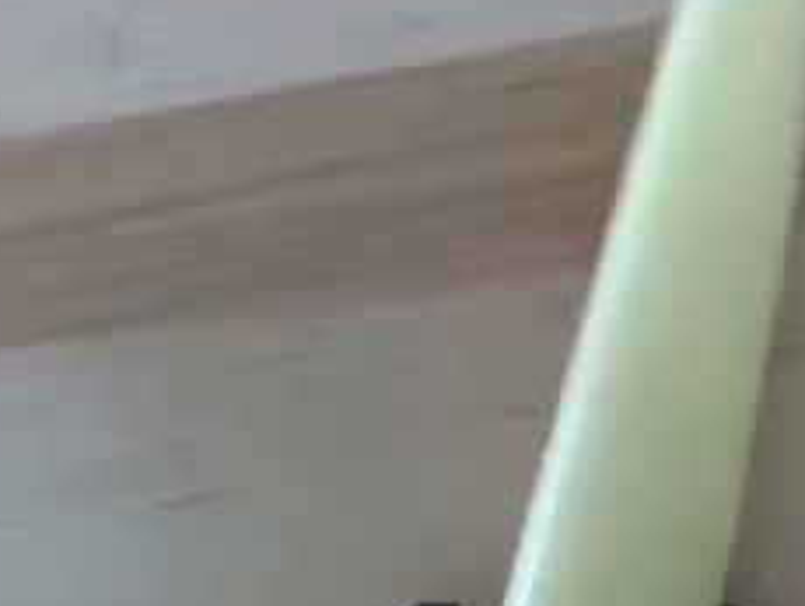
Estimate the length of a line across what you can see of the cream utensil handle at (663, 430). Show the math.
Physical size ≈ 1.5 cm
Opposite edges: (562, 407), (746, 449)
Apparent size = √((746 - 562)² + (449 - 407)²) = 189 px
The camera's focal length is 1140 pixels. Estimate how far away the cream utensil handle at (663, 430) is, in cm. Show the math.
Distance = focal length × physical size / apparent size = 1140 × 1.5 / 189 = 9.0 cm
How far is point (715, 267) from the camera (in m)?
0.085
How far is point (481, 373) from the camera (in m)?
0.091
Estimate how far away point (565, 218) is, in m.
0.088
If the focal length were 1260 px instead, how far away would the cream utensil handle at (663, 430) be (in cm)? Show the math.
Distance = focal length × physical size / apparent size = 1260 × 1.5 / 189 = 10.0 cm
